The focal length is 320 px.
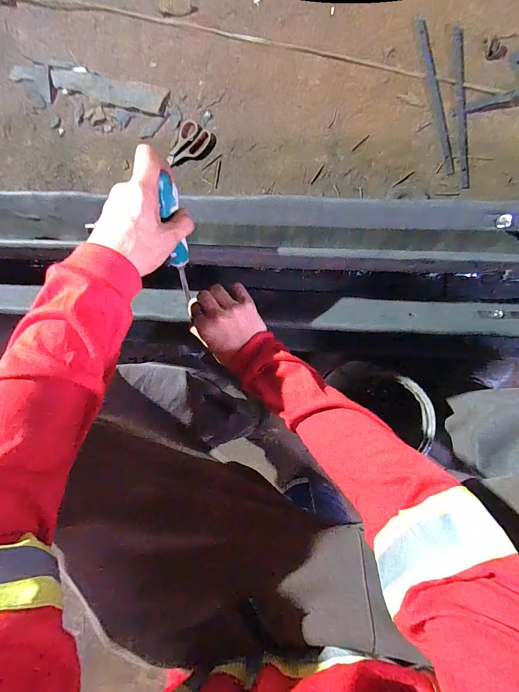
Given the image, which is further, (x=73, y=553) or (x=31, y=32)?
(x=31, y=32)

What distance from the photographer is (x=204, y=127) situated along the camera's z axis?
0.72 m

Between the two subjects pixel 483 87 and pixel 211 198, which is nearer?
pixel 211 198

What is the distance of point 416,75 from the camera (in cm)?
68.5

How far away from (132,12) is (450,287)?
917 mm

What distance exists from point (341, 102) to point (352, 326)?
58.9cm

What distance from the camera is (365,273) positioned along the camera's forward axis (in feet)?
1.44

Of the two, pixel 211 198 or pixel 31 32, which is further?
pixel 31 32

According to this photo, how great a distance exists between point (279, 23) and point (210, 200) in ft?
1.98

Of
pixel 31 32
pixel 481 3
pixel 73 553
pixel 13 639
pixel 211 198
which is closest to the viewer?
pixel 13 639

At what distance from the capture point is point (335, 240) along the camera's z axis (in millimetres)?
427

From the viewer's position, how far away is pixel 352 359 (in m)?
0.67

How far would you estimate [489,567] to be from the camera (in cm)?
21.2

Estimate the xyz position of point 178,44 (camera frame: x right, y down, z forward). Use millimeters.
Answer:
(-182, -675, 716)

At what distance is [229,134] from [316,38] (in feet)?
0.91

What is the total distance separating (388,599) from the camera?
0.25 metres

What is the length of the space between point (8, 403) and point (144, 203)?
195mm

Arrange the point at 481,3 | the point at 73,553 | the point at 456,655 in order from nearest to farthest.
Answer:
the point at 456,655
the point at 73,553
the point at 481,3

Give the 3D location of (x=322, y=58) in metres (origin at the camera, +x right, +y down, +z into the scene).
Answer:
(0.138, -0.631, 0.702)

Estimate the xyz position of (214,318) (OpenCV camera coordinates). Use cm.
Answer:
(-5.1, -3.1, 35.8)

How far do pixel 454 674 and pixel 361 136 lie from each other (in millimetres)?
830

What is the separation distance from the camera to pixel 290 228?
0.43 meters

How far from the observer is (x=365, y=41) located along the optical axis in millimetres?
693
